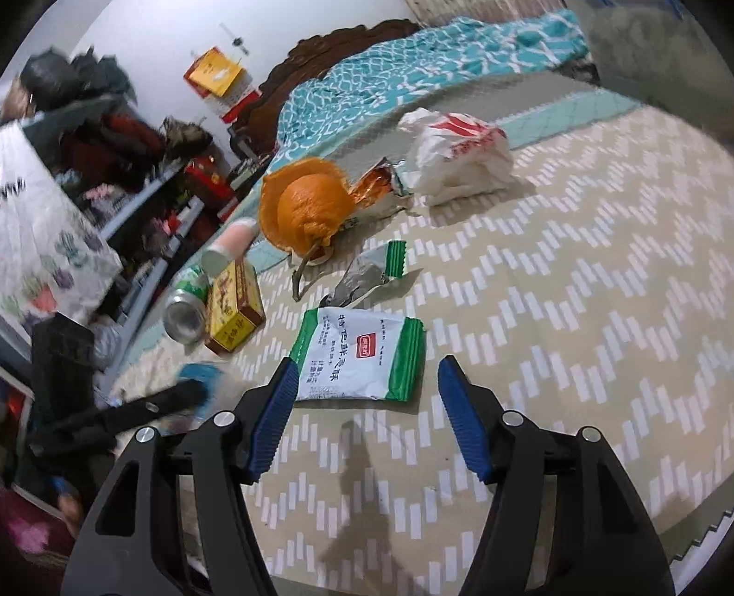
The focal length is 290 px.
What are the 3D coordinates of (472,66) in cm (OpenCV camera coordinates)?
(25.6, -55.9, 48.5)

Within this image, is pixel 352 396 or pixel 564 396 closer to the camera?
pixel 564 396

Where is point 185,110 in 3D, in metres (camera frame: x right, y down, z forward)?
(-1.517, -1.556, 1.625)

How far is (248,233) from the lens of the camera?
38.6 cm

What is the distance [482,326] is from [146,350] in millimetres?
576

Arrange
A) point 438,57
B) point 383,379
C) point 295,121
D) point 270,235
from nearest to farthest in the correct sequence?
point 383,379 → point 270,235 → point 438,57 → point 295,121

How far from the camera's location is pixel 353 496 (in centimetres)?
10.8

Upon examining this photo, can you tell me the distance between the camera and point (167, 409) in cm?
13.9

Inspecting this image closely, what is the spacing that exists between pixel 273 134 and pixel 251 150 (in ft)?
0.76

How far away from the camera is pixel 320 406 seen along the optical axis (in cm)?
15.1

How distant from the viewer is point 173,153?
1543 mm

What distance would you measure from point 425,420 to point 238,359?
172mm

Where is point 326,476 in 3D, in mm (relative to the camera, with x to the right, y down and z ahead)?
(-20, 89, 121)

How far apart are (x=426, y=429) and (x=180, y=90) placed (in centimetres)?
273.1

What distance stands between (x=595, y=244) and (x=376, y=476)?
159 millimetres

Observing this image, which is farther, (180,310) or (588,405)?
(180,310)

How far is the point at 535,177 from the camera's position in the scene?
168 millimetres

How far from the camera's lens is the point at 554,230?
0.14 meters

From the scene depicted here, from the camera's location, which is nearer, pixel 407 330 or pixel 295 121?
pixel 407 330

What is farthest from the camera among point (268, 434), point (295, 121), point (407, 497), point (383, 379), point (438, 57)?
point (295, 121)

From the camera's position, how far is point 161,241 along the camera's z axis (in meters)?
1.30

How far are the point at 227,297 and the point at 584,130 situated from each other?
374 millimetres

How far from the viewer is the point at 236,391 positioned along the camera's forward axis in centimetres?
19.9
